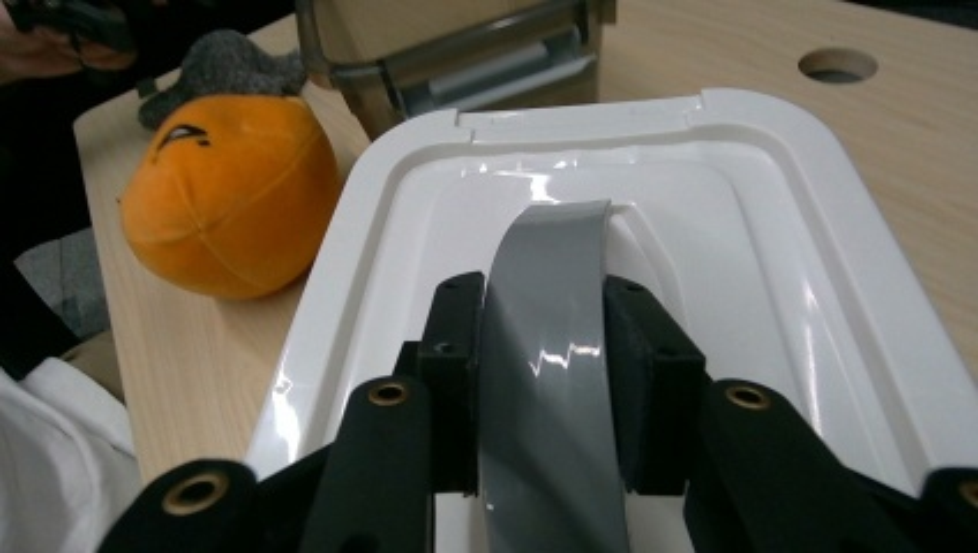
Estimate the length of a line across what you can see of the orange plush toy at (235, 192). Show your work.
True size ~ 12.8 cm
Edge pixels: (187, 289), (282, 98)
Size in the image = sqrt((282 - 187)**2 + (289 - 98)**2) = 213 px
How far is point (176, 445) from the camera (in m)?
0.270
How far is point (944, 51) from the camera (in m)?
0.349
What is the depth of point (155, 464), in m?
0.265
